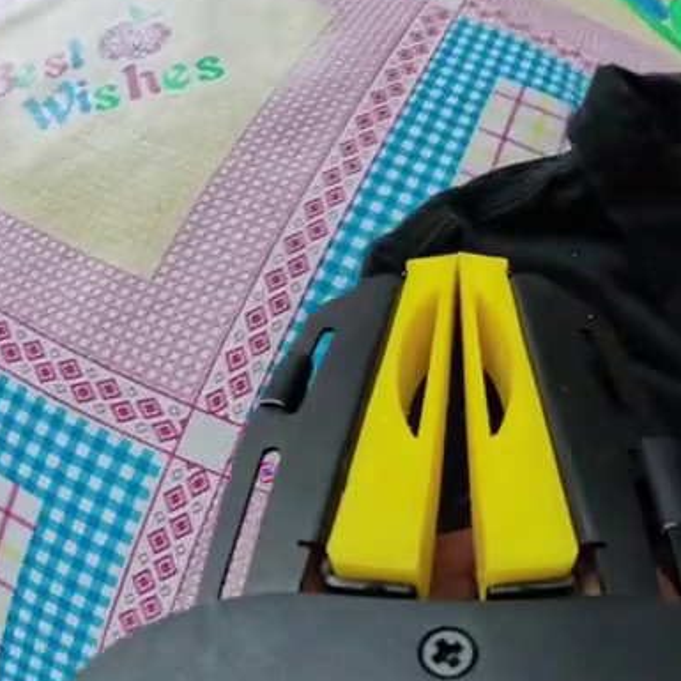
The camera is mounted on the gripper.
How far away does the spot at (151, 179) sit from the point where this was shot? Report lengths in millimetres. 257
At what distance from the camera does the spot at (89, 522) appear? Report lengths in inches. 8.4
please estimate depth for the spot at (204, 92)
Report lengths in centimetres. 27.0
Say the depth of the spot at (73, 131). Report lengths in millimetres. 258
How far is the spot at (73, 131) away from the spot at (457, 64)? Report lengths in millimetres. 243
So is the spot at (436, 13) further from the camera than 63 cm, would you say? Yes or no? no
